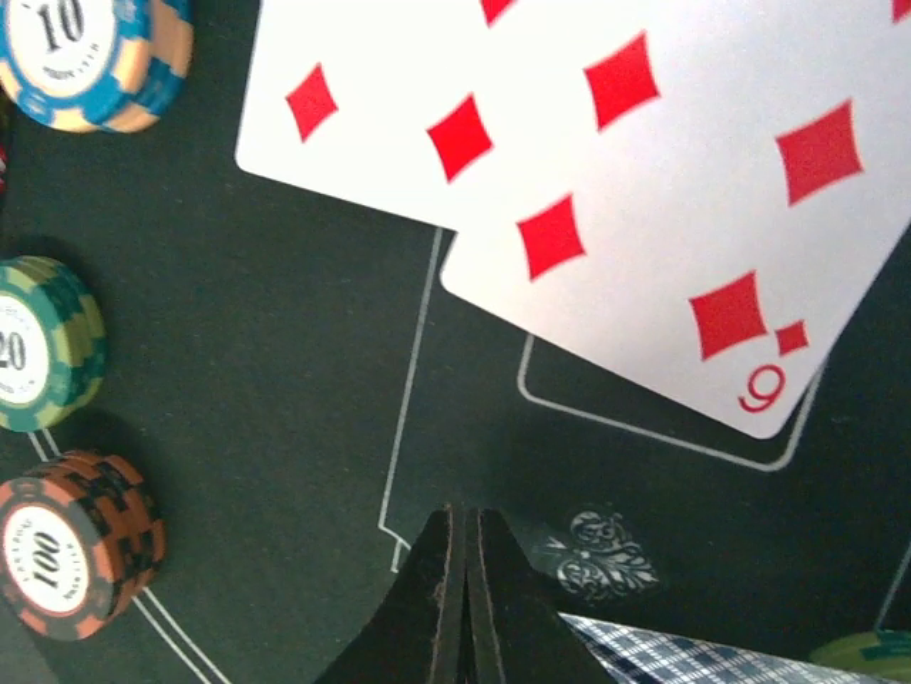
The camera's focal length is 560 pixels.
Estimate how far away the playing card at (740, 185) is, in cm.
8.4
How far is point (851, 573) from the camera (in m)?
0.09
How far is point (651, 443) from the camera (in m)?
0.10
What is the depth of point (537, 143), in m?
0.09
